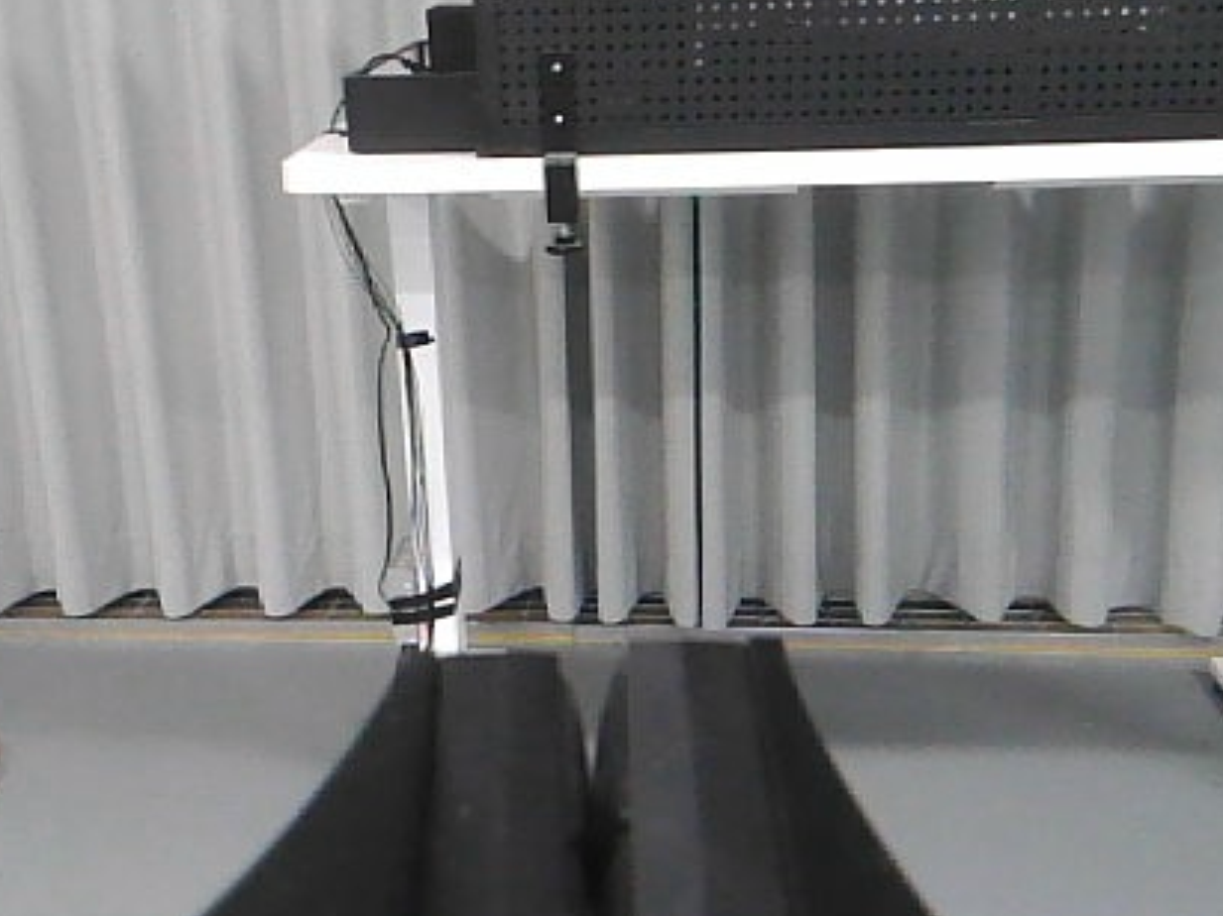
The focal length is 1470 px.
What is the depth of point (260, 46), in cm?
205.8
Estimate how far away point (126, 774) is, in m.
1.885
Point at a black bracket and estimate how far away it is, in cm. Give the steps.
Location: (557, 66)
Opposite edges: (553, 54), (566, 253)
Apparent size = √((566 - 553)² + (253 - 54)²) = 199 px
True size ≈ 17.5 cm
Distance = focal length · true size / apparent size = 1470 · 17.5 / 199 = 129.3 cm
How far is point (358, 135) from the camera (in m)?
1.356
